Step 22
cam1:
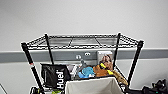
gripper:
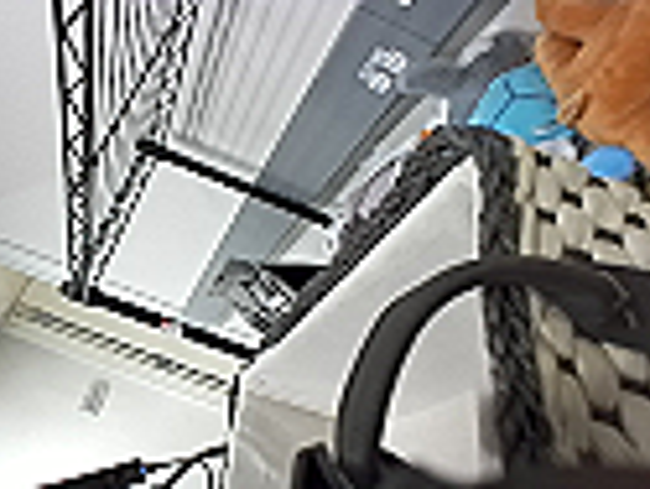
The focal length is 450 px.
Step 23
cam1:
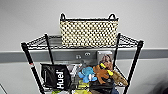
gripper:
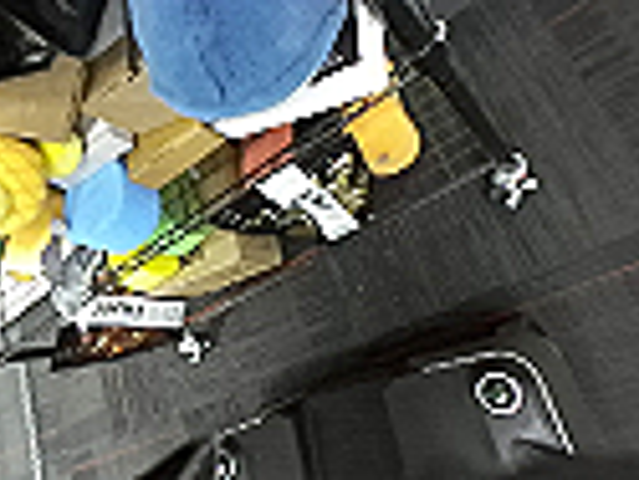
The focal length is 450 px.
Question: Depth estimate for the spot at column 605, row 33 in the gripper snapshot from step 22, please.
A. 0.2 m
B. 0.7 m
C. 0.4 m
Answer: C.

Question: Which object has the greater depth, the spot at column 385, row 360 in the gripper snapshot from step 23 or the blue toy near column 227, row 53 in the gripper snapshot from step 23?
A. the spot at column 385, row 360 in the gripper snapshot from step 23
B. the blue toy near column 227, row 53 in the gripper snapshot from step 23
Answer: A.

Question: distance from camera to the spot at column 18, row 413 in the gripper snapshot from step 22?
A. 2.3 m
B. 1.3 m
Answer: A.

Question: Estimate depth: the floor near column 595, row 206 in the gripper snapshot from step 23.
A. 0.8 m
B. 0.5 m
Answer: A.

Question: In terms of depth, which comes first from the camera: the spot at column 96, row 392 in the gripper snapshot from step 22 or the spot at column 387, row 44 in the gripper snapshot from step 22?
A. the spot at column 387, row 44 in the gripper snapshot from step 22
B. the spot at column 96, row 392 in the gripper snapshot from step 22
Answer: A.

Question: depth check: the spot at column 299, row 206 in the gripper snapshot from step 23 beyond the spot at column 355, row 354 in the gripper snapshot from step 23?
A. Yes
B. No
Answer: B.

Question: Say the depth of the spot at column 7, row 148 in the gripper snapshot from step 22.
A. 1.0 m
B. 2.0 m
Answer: A.

